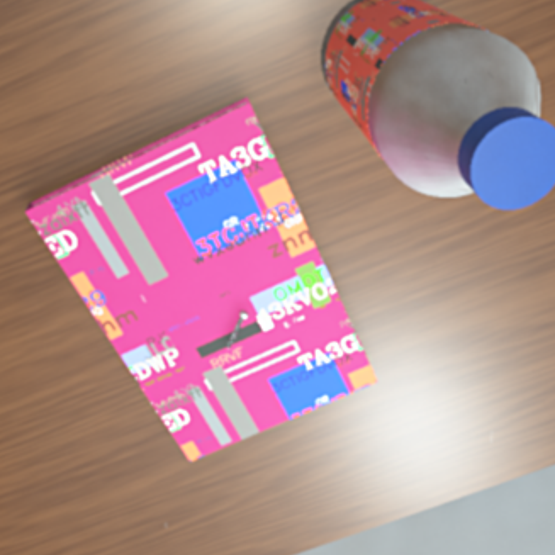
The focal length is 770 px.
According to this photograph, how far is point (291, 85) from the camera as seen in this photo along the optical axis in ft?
1.364

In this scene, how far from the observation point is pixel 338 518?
1.822 ft

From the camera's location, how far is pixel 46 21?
38.7 cm

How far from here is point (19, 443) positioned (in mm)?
495

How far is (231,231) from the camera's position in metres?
0.434

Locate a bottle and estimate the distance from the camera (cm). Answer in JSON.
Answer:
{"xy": [442, 100], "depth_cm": 27.0}

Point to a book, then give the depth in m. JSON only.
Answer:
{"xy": [194, 274], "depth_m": 0.443}

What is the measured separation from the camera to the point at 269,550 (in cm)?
56.2

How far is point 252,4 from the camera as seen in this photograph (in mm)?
396

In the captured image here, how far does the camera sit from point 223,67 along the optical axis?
1.336 feet

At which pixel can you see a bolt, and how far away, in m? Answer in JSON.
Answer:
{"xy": [235, 333], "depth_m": 0.458}

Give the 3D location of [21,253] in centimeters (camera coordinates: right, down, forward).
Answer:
(-14.6, -1.3, 43.8)
